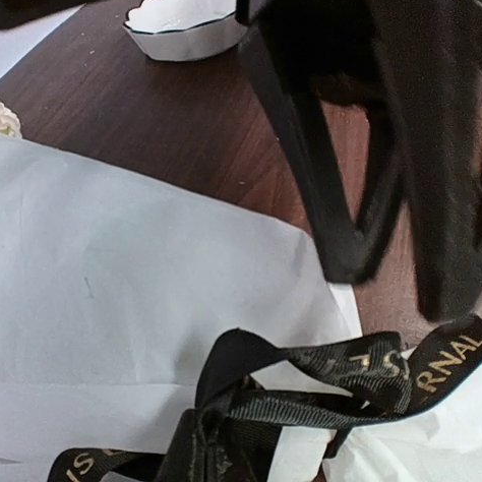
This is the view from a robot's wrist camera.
**Question:** my fingertips and the paper at (72, 286), less than 10 cm apart? Format: JSON
**Answer:** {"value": true}

**Question:** camera to the white scalloped bowl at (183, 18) distance pls
Answer in cm. Format: JSON
**Answer:** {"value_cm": 34.4}

**Question:** With respect to the gripper, is the white scalloped bowl located on the left or on the right? Format: JSON
**Answer:** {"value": "left"}

